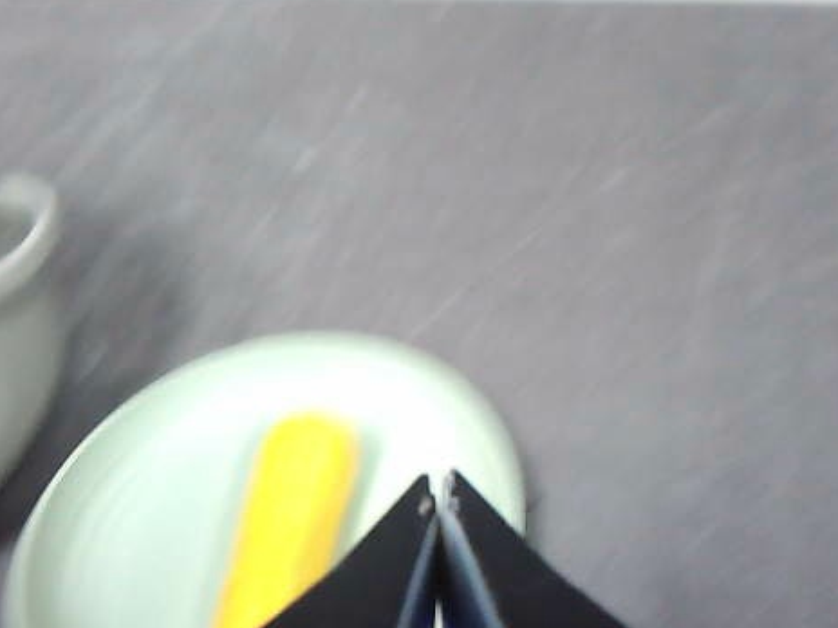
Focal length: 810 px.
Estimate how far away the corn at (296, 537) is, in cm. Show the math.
Actual size ≈ 3.8 cm
Endpoints: (239, 522), (333, 548)
Apparent size = √((333 − 239)² + (548 − 522)²) = 98 px
Depth = focal length × actual size / apparent size = 810 × 3.8 / 98 = 31.4 cm
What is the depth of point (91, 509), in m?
0.355
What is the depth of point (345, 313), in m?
0.456
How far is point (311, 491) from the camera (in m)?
0.324
